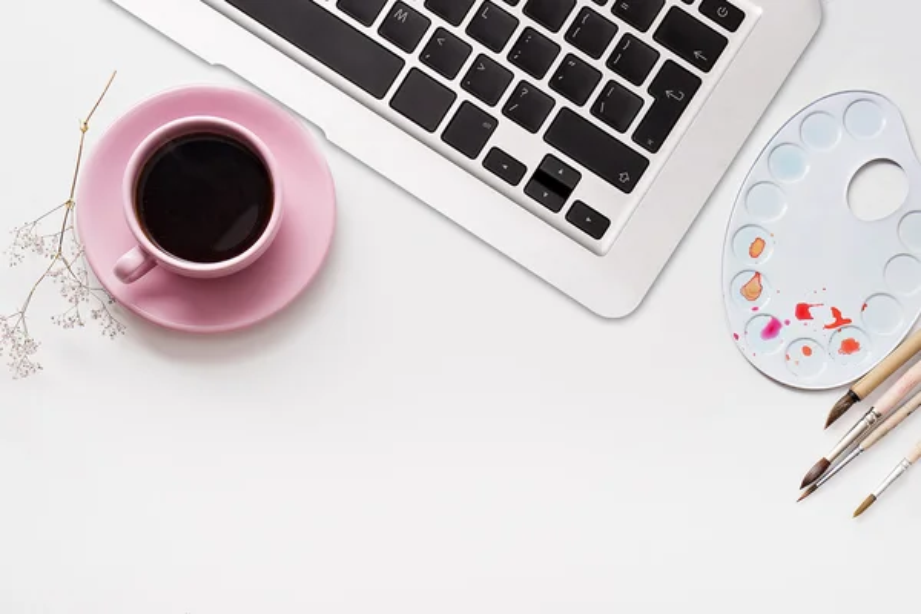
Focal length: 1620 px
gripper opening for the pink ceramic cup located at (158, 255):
2.5in
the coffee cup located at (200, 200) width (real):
2.6in
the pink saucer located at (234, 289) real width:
4.2in
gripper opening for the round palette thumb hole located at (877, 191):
1.1in
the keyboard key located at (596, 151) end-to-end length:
1.7in
